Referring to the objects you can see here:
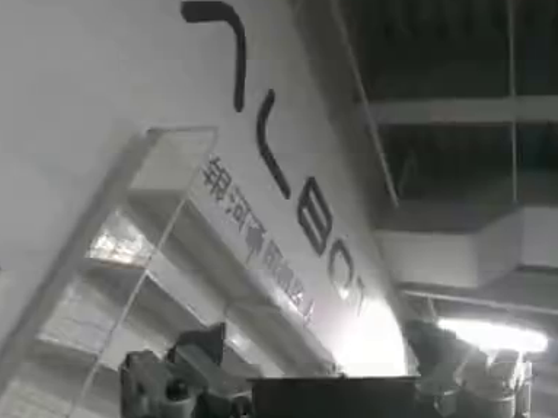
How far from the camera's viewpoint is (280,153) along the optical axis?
3219 mm

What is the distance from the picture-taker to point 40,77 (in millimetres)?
1702

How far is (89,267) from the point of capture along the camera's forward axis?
185.4cm

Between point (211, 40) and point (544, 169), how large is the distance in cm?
390.5

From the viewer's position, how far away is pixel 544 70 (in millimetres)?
3679

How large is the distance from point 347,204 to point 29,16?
122.39 inches

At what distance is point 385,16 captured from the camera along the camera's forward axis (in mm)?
4216

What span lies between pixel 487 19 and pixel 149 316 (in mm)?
3487

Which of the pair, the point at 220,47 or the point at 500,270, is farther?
the point at 500,270

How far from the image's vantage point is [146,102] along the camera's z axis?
2150 mm

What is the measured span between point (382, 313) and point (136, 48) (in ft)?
14.484

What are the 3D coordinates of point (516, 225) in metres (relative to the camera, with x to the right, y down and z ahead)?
(2.483, 0.166, 4.924)

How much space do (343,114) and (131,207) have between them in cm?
251.2

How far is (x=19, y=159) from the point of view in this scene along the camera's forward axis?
5.461 ft

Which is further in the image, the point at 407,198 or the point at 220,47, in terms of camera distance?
the point at 407,198

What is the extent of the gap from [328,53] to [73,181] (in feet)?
8.058

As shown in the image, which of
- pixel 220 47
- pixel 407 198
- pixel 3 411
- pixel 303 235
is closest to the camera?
pixel 3 411

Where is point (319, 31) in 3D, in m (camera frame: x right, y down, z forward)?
(0.304, -1.306, 3.570)

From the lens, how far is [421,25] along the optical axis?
4.163 meters

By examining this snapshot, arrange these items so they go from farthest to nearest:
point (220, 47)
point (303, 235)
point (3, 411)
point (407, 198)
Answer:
point (407, 198), point (303, 235), point (220, 47), point (3, 411)

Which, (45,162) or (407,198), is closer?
(45,162)

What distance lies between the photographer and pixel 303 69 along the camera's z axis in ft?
11.187

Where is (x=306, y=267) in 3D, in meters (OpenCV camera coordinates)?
(0.216, 0.448, 3.704)
